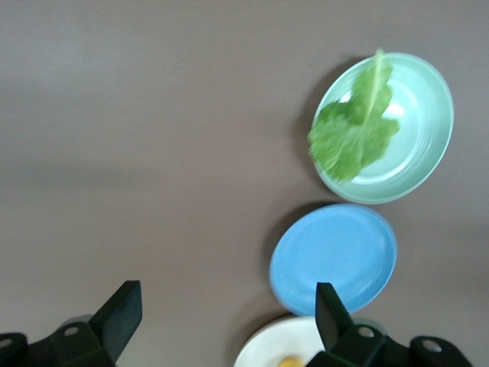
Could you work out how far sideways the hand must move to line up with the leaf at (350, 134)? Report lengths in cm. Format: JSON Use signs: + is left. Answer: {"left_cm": -14.7}
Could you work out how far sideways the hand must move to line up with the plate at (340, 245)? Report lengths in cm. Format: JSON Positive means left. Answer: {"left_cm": -15.6}
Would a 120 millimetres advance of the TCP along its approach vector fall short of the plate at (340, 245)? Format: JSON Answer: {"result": true}
